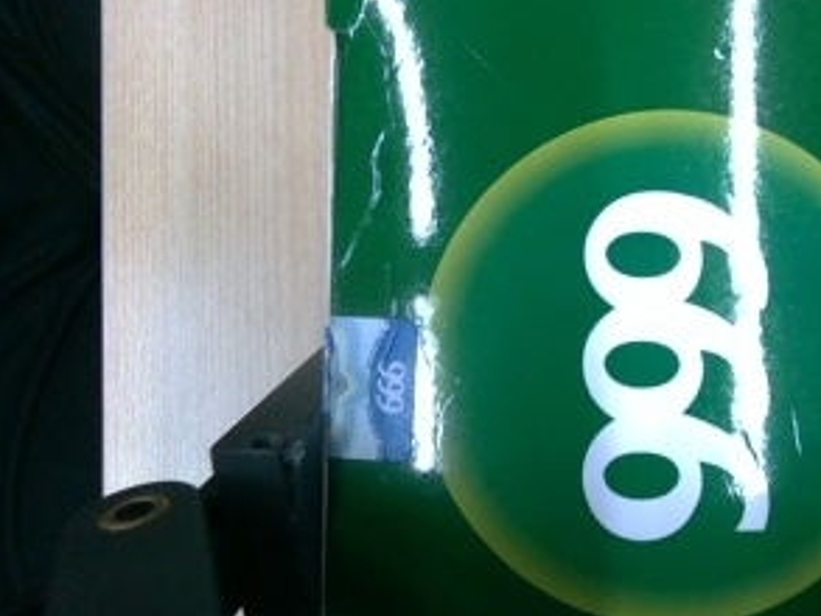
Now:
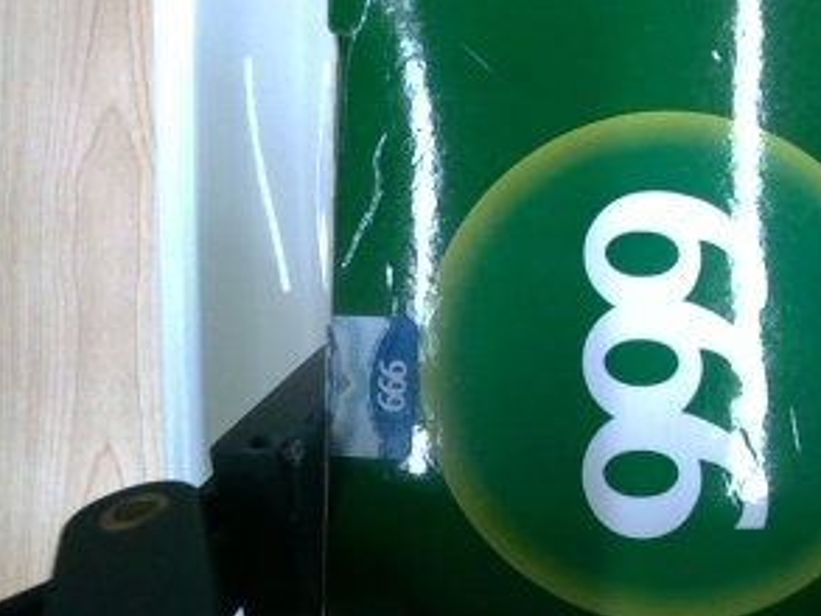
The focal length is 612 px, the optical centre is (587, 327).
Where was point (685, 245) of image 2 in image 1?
moved
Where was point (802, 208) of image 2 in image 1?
moved
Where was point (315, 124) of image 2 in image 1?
out of view
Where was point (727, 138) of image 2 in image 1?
moved
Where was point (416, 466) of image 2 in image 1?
moved
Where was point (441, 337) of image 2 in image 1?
moved
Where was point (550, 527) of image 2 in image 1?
moved
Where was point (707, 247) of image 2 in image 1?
moved
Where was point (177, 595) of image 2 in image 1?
on the gripper
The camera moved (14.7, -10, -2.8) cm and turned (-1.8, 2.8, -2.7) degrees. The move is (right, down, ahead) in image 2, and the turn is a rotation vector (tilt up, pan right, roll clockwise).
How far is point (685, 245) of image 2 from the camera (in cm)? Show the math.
In image 1: it moved, so can't triangulate
Estimated depth ≈ 5.9 cm
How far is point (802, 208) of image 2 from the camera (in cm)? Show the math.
In image 1: it moved, so can't triangulate
Estimated depth ≈ 6.0 cm
